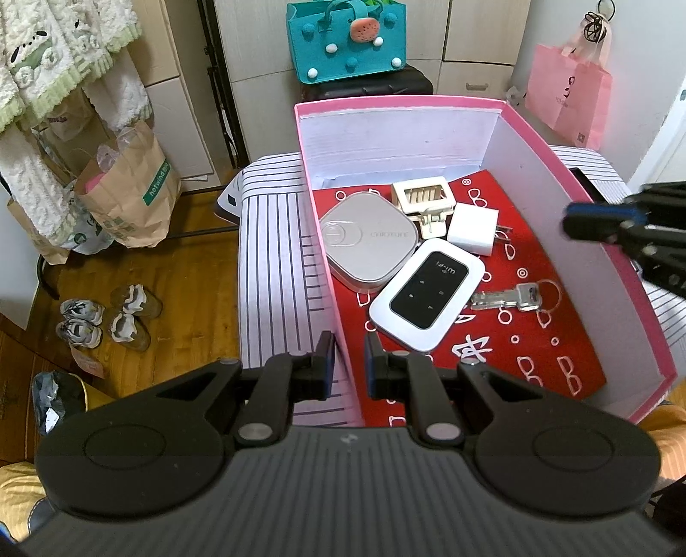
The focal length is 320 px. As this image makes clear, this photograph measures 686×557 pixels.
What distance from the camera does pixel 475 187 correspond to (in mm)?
312

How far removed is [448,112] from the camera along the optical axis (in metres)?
0.267

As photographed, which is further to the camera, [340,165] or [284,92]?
[284,92]

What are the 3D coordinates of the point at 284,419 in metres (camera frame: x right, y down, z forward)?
(-0.013, 0.034, 0.065)

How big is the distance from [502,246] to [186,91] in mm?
1093

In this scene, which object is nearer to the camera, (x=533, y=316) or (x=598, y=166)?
(x=533, y=316)

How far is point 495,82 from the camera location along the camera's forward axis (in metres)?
1.038

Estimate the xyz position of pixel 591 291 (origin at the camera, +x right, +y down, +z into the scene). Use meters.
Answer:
(0.199, 0.021, 0.202)

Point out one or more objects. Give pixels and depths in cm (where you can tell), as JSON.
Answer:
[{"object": "paper bag", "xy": [124, 188], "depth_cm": 75.2}, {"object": "cream clip", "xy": [424, 203], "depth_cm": 27.0}, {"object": "pink bag", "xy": [568, 92], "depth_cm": 70.6}, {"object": "grey square case", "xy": [368, 239], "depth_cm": 25.3}, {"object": "white charger", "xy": [471, 229], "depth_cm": 26.4}, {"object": "ring", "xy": [559, 290]}]

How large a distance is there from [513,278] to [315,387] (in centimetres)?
22.2

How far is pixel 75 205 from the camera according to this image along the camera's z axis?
718 millimetres

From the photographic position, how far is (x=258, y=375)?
0.085 metres

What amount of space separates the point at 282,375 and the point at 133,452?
0.150 feet

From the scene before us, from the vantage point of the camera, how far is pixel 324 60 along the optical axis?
691mm

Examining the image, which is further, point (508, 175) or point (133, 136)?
point (133, 136)

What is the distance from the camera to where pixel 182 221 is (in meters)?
1.184

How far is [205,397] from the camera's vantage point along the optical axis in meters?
0.069

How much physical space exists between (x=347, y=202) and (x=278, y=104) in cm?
83.0
